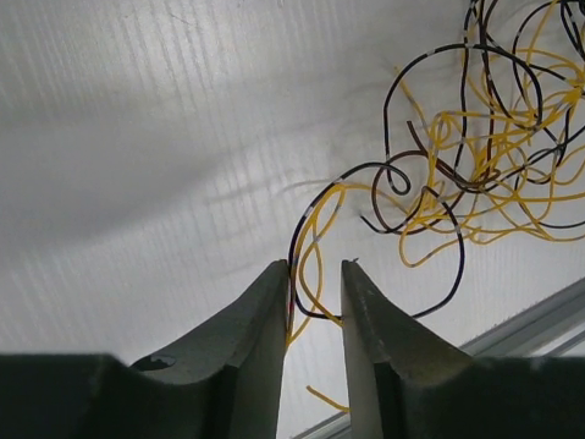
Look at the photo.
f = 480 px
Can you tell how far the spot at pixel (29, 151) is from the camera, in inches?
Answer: 6.2 inches
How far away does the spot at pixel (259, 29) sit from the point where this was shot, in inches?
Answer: 6.9 inches
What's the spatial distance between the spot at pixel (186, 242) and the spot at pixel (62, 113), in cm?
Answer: 6.4 centimeters
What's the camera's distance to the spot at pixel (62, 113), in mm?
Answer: 158 millimeters
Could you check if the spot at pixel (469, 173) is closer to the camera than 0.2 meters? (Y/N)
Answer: N
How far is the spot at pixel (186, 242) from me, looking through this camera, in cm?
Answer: 19.2 centimeters
